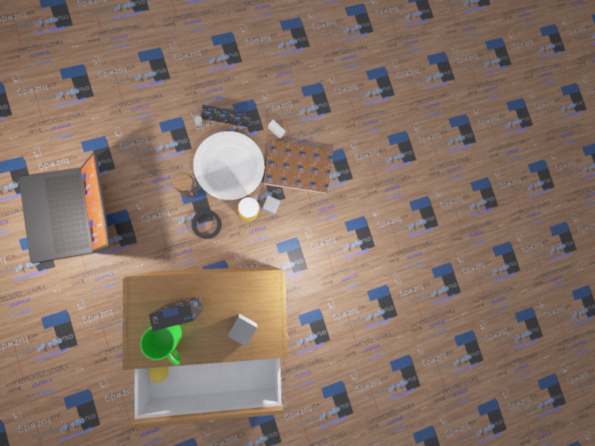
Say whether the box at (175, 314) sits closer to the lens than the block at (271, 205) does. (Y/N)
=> Y
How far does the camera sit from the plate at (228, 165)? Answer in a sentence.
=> Relative to the camera, the plate at (228, 165) sits at a depth of 1.38 m.
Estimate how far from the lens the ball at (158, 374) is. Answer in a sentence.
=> As far as I can tell, the ball at (158, 374) is 1.07 m from the camera.
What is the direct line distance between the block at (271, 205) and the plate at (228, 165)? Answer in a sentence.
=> From the block at (271, 205) to the plate at (228, 165) it is 0.23 m.
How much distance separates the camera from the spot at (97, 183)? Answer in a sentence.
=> The spot at (97, 183) lies at roughly 1.16 m from the camera.
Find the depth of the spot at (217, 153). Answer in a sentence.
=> In this image, the depth of the spot at (217, 153) is roughly 1.38 m.
